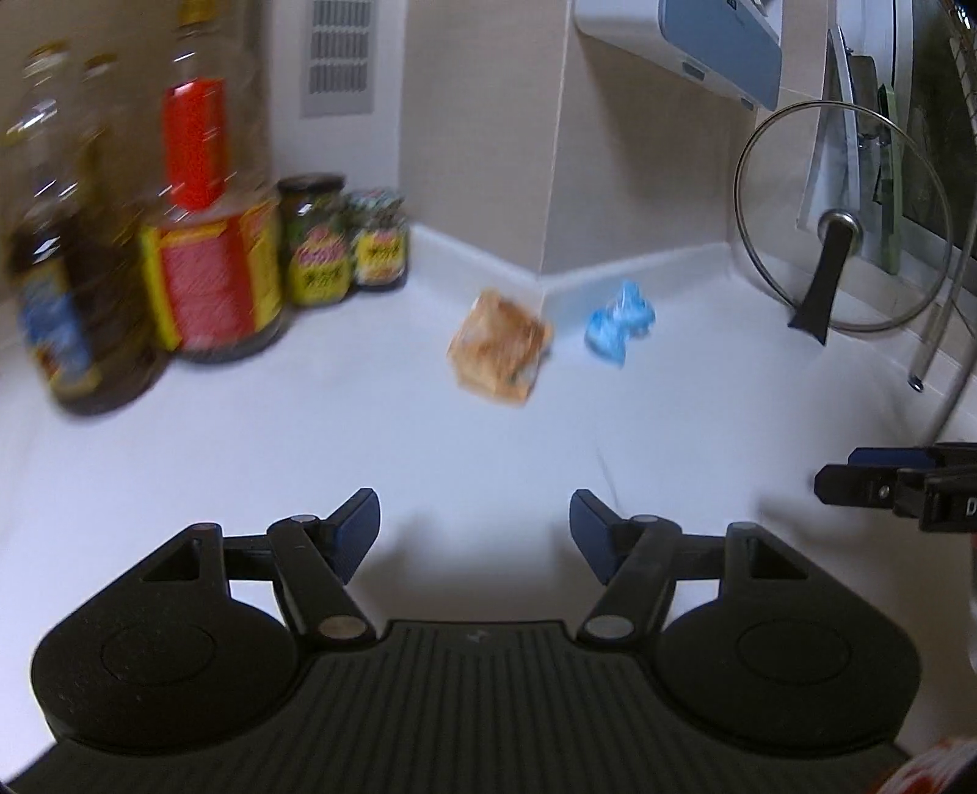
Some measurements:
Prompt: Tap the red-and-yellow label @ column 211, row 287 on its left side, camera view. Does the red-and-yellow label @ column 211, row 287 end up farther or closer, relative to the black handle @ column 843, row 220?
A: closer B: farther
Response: A: closer

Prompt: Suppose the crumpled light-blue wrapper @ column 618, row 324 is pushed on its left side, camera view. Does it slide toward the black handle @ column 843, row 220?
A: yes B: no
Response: A: yes

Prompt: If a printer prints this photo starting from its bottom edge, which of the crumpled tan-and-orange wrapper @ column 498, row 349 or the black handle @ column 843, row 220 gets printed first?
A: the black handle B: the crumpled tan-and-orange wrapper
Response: B: the crumpled tan-and-orange wrapper

